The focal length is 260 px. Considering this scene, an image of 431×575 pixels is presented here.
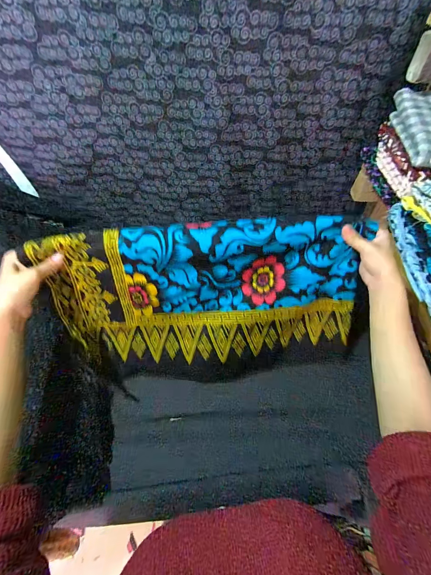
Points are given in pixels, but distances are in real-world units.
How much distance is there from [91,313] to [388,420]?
47.6 centimetres

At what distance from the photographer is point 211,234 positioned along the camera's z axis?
391 millimetres

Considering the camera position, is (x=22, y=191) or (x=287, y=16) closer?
(x=287, y=16)

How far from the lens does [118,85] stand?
493 millimetres

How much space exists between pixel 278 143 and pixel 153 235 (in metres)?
0.392

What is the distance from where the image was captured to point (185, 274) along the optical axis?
414 millimetres

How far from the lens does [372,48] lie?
0.448 m

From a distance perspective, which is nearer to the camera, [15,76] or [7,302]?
[7,302]

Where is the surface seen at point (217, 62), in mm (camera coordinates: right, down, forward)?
(4, -398, 455)

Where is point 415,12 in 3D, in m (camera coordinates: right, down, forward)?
(0.322, -0.442, 0.412)

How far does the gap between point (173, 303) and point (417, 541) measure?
43.7 cm

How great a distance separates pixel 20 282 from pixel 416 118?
0.621 meters

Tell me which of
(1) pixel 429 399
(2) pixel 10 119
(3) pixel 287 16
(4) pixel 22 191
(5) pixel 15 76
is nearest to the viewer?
(1) pixel 429 399

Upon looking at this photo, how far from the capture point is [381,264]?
38.6 centimetres

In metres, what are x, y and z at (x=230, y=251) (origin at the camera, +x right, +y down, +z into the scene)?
(0.023, -0.055, 0.394)

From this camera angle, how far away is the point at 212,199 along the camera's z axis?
2.227 feet

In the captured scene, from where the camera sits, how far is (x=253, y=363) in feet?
1.629

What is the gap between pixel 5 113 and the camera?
1.699ft

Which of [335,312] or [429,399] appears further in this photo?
[335,312]

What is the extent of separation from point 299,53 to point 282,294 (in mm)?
428

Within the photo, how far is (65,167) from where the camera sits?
0.619m

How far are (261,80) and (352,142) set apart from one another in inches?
9.73

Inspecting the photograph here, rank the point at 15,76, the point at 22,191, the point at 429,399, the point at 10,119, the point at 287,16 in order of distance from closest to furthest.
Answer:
1. the point at 429,399
2. the point at 287,16
3. the point at 15,76
4. the point at 10,119
5. the point at 22,191
